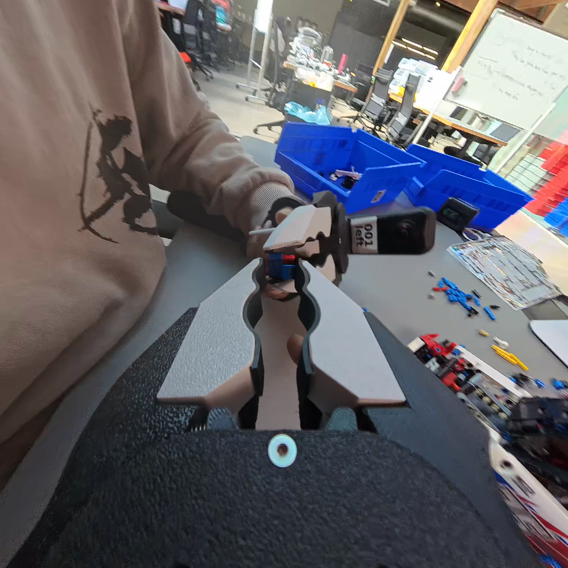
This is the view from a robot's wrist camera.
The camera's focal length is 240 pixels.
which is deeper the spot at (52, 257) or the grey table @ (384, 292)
The grey table @ (384, 292)
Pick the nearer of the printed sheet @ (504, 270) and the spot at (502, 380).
The spot at (502, 380)
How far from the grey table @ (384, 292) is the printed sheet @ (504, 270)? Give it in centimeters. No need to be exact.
Approximately 32 centimetres
